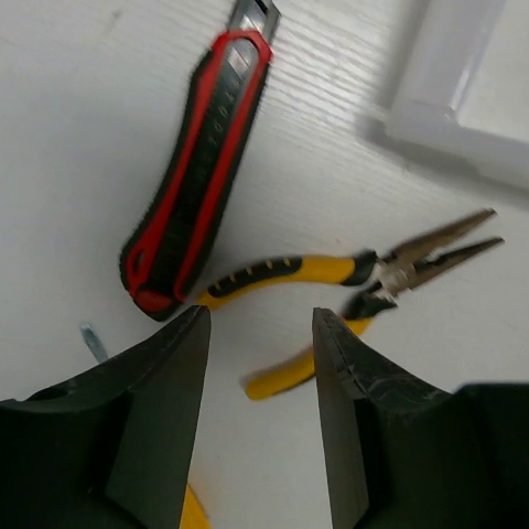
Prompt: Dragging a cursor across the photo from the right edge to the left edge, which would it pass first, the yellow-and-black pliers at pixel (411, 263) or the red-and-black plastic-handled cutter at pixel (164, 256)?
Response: the yellow-and-black pliers

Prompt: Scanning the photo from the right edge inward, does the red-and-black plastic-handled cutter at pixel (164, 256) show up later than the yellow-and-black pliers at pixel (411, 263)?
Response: yes

